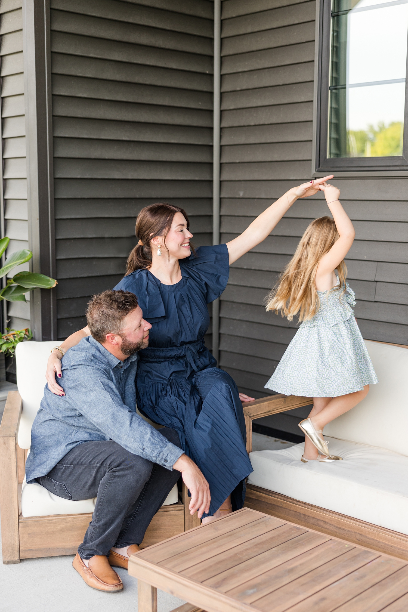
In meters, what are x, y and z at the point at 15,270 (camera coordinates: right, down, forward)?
(-1.13, -0.21, 3.57)

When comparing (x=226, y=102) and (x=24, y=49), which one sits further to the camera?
(x=226, y=102)

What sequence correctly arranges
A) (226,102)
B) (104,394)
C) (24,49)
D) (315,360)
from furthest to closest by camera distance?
1. (226,102)
2. (24,49)
3. (315,360)
4. (104,394)

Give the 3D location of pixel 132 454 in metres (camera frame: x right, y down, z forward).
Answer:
(-0.26, 0.54, 2.20)

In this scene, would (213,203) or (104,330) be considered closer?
(104,330)

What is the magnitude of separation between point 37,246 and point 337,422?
1.88 metres

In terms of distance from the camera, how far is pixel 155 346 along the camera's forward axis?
271 centimetres

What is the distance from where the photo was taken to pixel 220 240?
13.6 ft

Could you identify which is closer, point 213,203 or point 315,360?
point 315,360

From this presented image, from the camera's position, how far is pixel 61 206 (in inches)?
135

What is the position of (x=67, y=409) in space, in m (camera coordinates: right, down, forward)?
(-0.53, 0.40, 2.31)

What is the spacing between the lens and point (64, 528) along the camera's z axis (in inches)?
93.7

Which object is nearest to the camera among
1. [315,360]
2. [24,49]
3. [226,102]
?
[315,360]

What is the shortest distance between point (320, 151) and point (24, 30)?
1.77 meters

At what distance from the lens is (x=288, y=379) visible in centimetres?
267

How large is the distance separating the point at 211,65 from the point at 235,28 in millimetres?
278

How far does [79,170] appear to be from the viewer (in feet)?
11.5

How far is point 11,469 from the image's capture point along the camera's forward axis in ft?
7.64

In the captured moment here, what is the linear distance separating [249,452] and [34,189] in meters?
1.87

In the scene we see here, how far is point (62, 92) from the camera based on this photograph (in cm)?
335

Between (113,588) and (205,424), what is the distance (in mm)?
694

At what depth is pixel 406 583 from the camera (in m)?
1.60

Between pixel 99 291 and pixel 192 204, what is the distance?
923 mm
